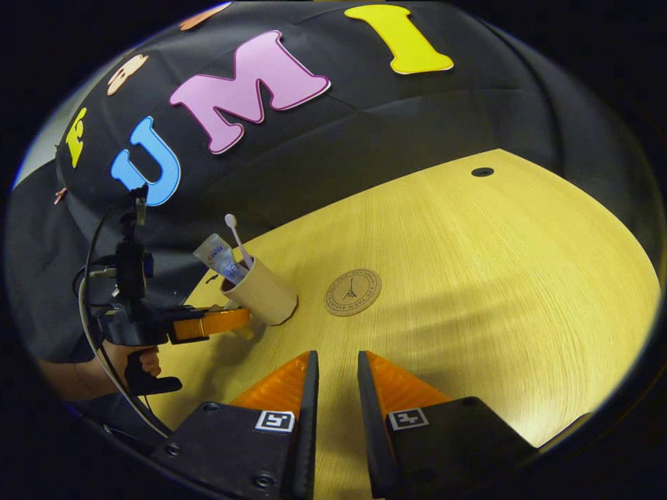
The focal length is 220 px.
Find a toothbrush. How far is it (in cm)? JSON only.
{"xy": [249, 262], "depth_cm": 30.6}
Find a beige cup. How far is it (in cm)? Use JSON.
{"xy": [261, 292], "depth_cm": 30.0}
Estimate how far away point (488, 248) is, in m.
0.234
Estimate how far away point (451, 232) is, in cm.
29.9
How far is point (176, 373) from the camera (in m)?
0.354
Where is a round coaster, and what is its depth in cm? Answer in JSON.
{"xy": [354, 290], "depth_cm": 31.5}
